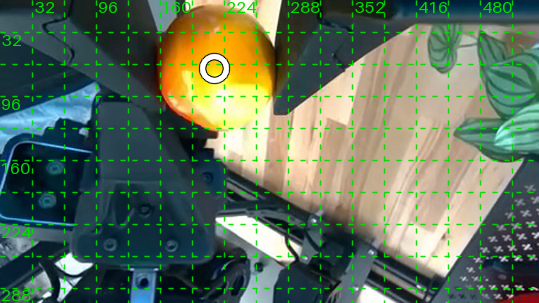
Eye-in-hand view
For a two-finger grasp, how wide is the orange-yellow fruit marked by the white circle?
Approx. 29 mm
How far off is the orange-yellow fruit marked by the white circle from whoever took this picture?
Approx. 85 mm
